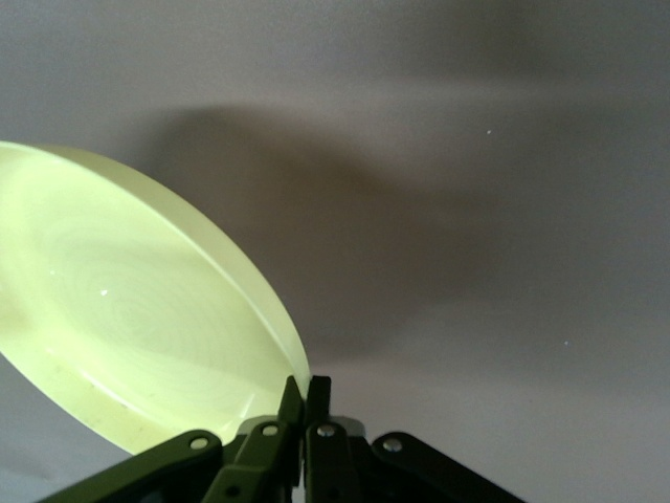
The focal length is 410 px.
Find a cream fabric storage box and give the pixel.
This image doesn't seem to have a cream fabric storage box in it.
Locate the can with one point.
This photo doesn't show any can.
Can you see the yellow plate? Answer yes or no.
yes
